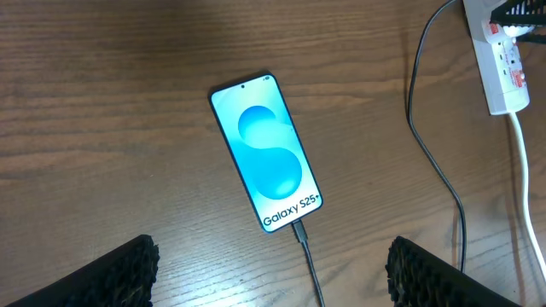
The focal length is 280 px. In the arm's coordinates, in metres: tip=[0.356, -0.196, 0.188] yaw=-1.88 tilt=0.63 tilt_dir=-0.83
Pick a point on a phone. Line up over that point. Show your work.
Phone: at (247, 101)
Spot straight below the gripper: (207, 201)
Gap right in the picture ≈ 0.036 m
Gap up in the picture ≈ 0.104 m
Picture right, in the arm's axes = (cos(yaw), sin(yaw)) = (cos(-1.88), sin(-1.88)) = (-0.304, -0.953)
Picture up, in the arm's axes = (-sin(yaw), cos(yaw)) = (0.953, -0.304)
Move = gap right · picture right + gap up · picture up = 0.036 · (-0.304, -0.953) + 0.104 · (0.953, -0.304) = (0.088, -0.066) m
Target = tip + move = (0.356, -0.196) + (0.088, -0.066) = (0.444, -0.262) m
Length of the move = √(0.088² + (-0.066)²) = 0.110 m
Lined up already (within 0.02 m)? 0.110 ≥ 0.02, so no
